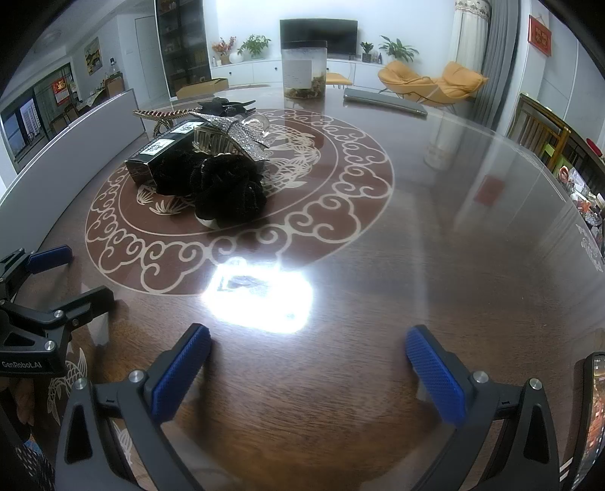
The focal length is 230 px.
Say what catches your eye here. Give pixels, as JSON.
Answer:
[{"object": "phone", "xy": [594, 416]}]

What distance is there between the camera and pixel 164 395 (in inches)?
2.38

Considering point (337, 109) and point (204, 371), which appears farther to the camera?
point (337, 109)

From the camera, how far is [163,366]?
0.234 ft

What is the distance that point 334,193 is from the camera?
18.9 centimetres

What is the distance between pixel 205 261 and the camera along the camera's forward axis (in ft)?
0.48

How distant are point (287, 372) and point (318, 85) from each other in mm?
460

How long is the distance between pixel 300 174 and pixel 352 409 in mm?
190

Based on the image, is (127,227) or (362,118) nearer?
(127,227)

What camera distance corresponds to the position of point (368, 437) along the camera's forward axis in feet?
0.28

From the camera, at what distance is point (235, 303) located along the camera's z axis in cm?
13.1

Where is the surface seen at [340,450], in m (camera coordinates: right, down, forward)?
(0.016, 0.093, 0.083)

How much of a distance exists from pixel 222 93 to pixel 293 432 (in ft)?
2.16

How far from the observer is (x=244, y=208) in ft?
0.53

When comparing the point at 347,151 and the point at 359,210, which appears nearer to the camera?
the point at 359,210

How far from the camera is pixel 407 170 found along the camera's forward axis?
21.7 cm

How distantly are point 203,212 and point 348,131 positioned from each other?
8.65 inches

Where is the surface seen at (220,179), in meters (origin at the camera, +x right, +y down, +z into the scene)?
(-0.062, -0.056, 0.150)
